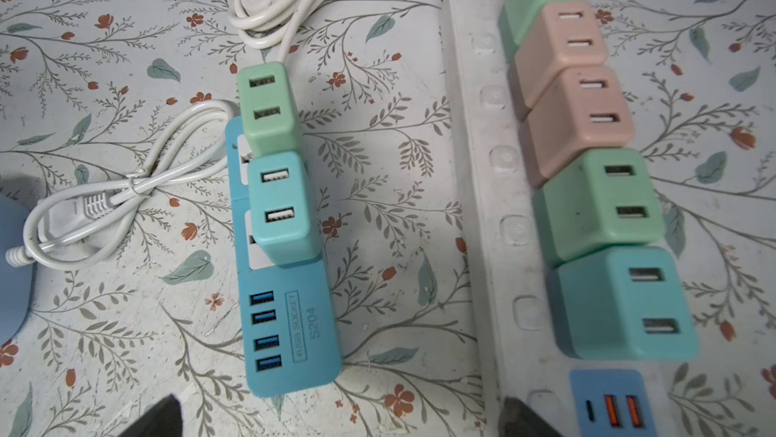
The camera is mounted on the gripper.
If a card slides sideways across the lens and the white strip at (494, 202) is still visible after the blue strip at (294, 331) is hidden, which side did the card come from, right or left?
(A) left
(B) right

A

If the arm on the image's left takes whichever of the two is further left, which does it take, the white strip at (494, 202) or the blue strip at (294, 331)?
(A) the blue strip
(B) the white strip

A

